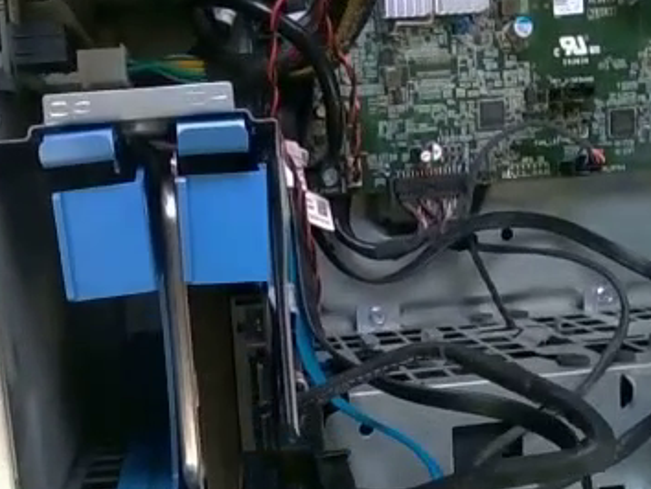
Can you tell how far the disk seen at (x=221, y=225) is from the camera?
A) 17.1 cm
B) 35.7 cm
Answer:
A
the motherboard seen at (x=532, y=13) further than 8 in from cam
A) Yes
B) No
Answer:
A
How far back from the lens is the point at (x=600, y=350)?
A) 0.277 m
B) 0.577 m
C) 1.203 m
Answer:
A
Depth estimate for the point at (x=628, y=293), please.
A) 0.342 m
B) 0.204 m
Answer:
A
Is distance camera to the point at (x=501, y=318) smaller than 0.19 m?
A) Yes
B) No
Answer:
B
